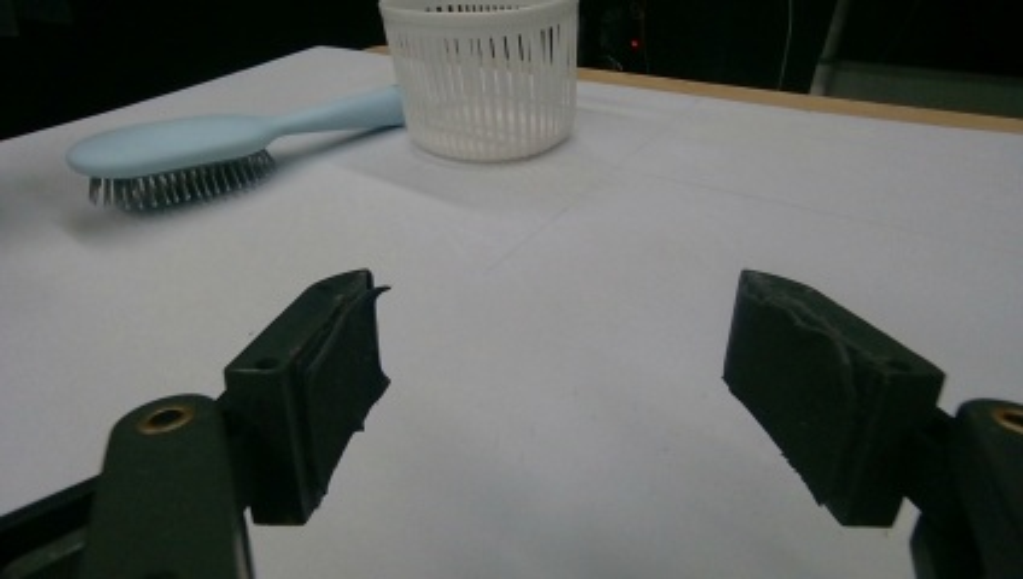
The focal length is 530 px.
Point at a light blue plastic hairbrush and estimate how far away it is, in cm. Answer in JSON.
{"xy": [165, 162], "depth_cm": 31.3}
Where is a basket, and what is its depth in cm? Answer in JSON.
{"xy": [481, 54], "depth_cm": 30.2}
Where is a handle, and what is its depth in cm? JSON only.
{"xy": [370, 109], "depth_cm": 39.8}
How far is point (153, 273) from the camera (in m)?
0.28
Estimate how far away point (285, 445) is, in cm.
6.9
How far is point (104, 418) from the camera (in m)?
0.20
